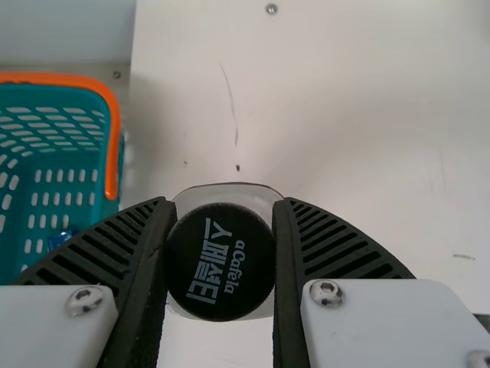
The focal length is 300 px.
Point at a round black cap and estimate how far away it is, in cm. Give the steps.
Position in the image: (218, 258)
Edge pixels: (219, 203), (219, 320)
Span in pixels = 320 − 203 = 117 px
Physical span ≈ 3.9 cm
Depth = focal length × physical span / span in pixels = 300 × 3.9 / 117 = 10.0 cm
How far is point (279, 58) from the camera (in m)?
0.358
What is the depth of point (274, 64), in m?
0.356
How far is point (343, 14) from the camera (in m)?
0.370
